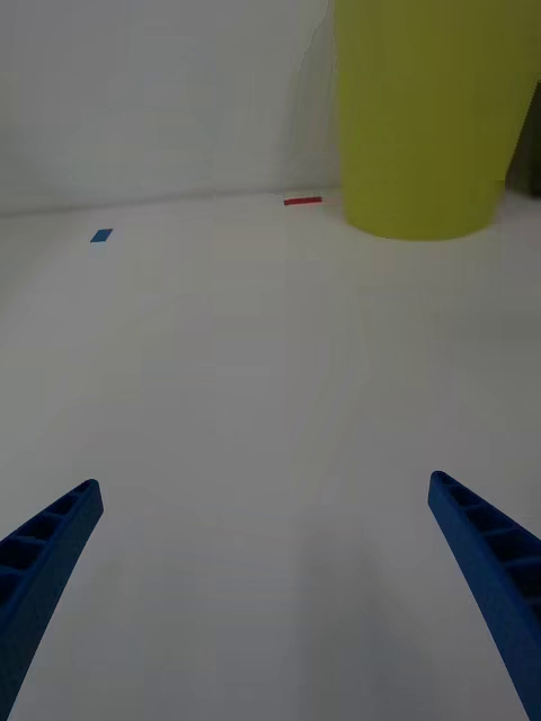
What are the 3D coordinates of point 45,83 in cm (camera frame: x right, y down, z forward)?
(-25.6, -32.1, 50.4)

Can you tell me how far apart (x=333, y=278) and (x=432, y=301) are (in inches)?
3.41

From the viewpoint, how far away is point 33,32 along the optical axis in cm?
47.3

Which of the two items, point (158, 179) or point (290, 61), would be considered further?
point (158, 179)

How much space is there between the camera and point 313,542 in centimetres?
18.5

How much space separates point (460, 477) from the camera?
8.11 inches

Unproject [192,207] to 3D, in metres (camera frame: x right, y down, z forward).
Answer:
(-0.098, -0.198, 0.563)

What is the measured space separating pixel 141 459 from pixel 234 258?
25.5cm

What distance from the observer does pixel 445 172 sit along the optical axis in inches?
15.30

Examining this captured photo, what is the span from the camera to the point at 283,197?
56.7 cm

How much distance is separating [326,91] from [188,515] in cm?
50.3

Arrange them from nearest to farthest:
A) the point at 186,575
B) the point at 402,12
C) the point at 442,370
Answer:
the point at 186,575, the point at 442,370, the point at 402,12

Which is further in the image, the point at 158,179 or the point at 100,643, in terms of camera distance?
the point at 158,179

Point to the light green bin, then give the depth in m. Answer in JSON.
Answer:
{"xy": [428, 113], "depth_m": 0.359}

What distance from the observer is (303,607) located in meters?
0.164

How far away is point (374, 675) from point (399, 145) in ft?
1.266

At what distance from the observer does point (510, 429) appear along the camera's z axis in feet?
0.750

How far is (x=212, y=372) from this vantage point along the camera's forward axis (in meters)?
0.290
